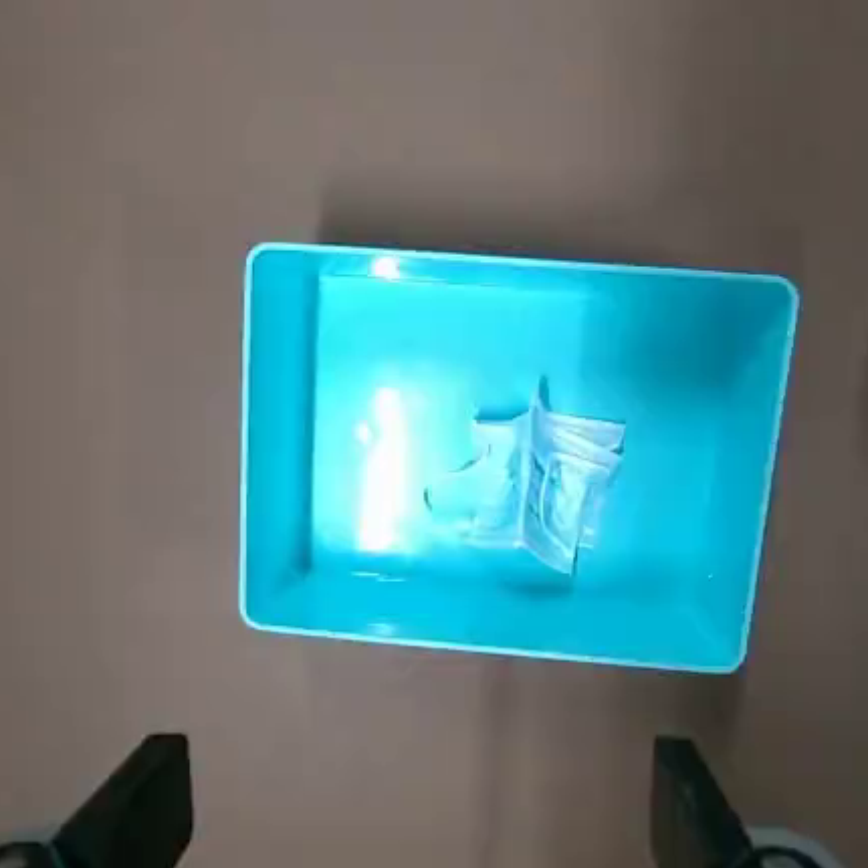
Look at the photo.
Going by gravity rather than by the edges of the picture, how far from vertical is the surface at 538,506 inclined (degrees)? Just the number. 86
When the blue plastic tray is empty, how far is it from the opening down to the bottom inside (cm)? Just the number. 9
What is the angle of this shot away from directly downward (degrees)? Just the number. 9
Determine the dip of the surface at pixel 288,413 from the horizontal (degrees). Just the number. 83
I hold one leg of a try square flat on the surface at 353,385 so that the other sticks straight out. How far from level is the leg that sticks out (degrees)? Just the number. 90
